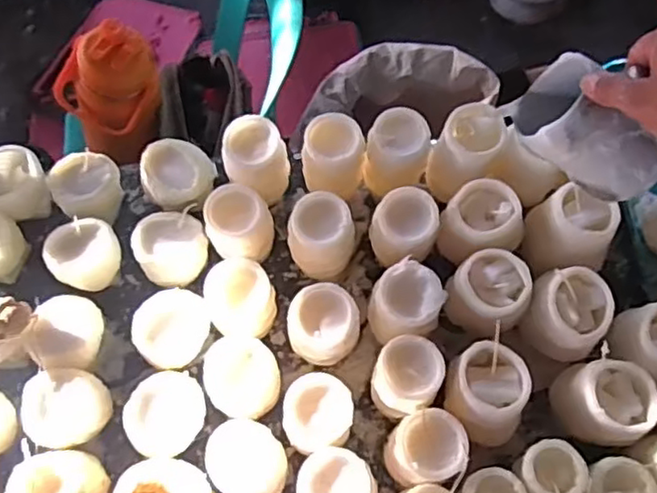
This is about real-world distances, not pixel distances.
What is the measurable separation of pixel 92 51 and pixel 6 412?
508 millimetres

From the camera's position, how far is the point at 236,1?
39.08 inches

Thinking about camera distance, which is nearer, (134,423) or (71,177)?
(134,423)

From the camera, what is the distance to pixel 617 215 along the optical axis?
0.61m

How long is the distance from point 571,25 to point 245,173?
1.32 metres

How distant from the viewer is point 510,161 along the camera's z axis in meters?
0.66

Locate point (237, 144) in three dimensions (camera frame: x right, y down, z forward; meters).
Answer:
(-0.089, -0.101, 0.627)

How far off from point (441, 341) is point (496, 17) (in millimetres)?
1234

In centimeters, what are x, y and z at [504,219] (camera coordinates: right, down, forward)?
(16.8, -2.6, 61.7)

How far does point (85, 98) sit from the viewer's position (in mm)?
928

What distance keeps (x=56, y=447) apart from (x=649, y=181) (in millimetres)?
566

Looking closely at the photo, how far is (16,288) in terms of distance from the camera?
2.359 feet

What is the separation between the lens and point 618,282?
2.281 ft

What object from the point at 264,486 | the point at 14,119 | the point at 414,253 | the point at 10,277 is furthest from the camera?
the point at 14,119

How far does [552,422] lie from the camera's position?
63.4 cm

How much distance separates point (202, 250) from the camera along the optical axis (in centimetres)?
65.2

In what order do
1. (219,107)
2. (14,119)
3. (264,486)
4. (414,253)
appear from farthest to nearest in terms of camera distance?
(14,119) > (219,107) > (414,253) > (264,486)

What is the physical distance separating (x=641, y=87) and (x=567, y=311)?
0.709ft

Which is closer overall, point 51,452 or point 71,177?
point 51,452

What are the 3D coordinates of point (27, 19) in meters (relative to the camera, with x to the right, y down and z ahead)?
(-0.802, -0.605, 1.695)

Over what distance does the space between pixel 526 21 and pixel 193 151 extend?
121.6 cm

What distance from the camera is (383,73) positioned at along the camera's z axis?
1.02m
